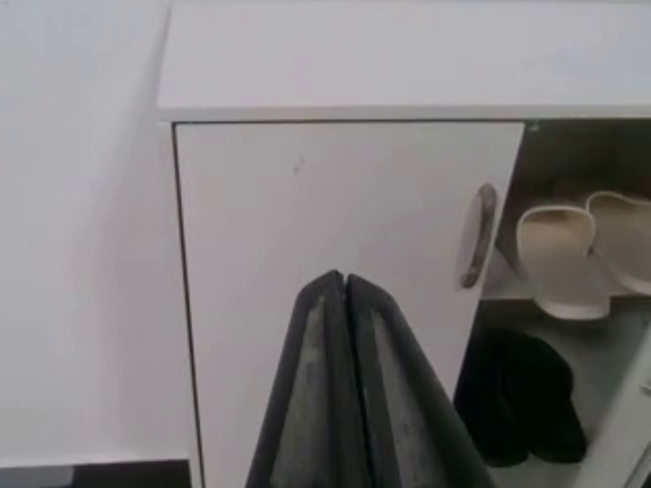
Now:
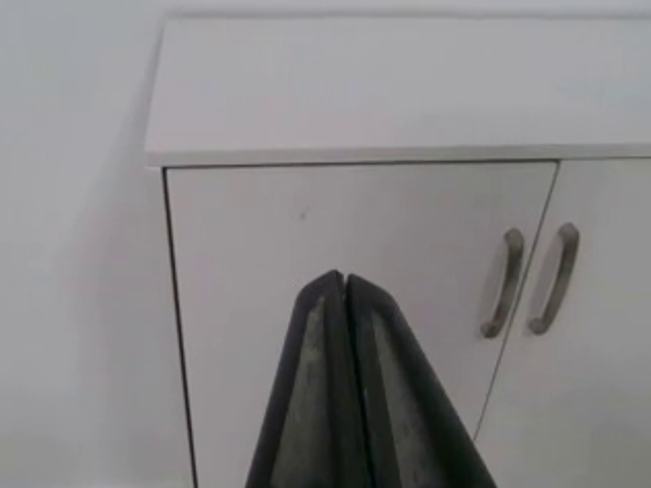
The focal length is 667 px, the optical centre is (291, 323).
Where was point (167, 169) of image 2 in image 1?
[177, 125]
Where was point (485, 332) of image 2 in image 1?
[463, 282]
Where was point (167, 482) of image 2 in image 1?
[173, 449]
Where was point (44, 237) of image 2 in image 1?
[57, 208]
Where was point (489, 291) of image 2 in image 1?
[466, 243]
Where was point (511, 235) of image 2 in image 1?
[485, 190]
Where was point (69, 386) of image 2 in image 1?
[78, 352]
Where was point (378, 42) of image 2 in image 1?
[367, 21]
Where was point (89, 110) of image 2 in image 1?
[101, 86]
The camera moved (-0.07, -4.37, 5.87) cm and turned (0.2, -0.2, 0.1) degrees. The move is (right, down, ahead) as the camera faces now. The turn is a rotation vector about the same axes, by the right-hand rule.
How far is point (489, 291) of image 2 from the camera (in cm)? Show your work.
In image 1: (466, 243)
Lens distortion: small
Without the rotation = (466, 243) rotated by (-0.2, 0.2, -0.1) degrees = (468, 245)
Parallax in y = 245 − 291 = -46 px
Pixels from centre = 245 − 323 = -78 px
Depth = (focal length × move down − pixels from centre × move ahead) ÷ parallax = (667 × (-4.37) − (-78) × 5.87) ÷ (-46) = (-2914.79 − (-457.86)) ÷ (-46) = -2456.93 ÷ (-46) = 53.4 cm
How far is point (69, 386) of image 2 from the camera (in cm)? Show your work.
In image 1: (78, 352)
Lens distortion: small
Without the rotation = (78, 352) rotated by (-0.2, 0.2, -0.1) degrees = (81, 355)
Parallax in y = 355 − 386 = -31 px
Pixels from centre = 355 − 323 = 32 px
Depth = (focal length × move down − pixels from centre × move ahead) ÷ parallax = (667 × (-4.37) − 32 × 5.87) ÷ (-31) = (-2914.79 − 187.84) ÷ (-31) = -3102.63 ÷ (-31) = 100.1 cm
